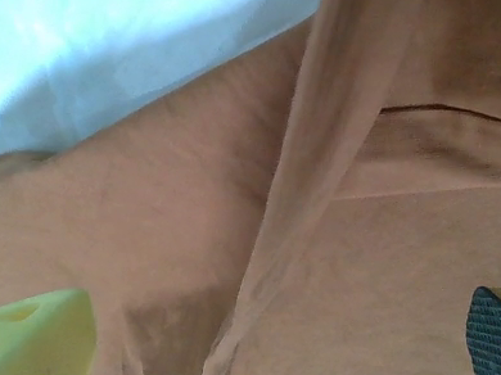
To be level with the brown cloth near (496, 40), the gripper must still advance 7.0 centimeters.
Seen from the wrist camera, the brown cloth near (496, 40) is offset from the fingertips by 6.1 centimeters to the right.
